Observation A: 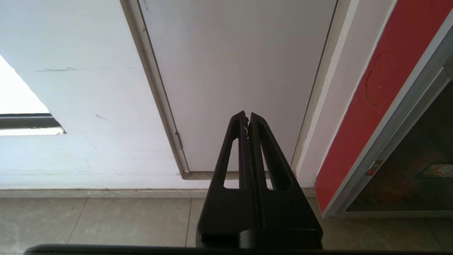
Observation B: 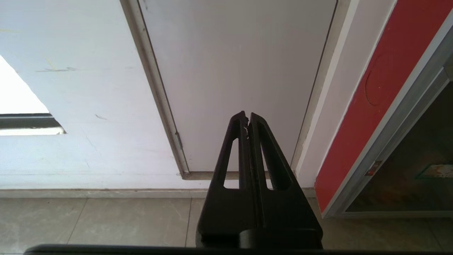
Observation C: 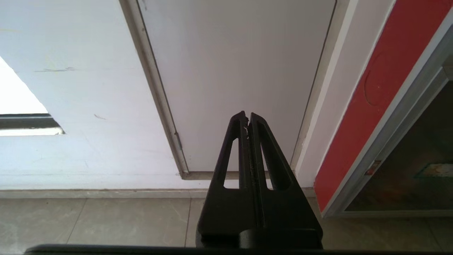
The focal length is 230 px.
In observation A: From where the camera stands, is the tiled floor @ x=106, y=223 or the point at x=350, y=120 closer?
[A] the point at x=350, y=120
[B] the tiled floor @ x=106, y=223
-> A
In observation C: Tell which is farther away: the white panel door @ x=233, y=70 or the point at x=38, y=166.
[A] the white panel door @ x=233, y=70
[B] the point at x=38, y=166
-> B
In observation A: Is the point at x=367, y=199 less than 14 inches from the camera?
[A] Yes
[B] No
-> B
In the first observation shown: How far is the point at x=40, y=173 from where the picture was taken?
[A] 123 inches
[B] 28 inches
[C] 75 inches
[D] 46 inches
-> D
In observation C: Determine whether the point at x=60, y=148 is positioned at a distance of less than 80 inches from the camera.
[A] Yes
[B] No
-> A
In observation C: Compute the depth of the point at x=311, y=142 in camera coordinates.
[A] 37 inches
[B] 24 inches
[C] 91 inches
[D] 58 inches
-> A
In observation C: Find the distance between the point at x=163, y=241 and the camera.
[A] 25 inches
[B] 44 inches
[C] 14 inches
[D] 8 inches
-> B
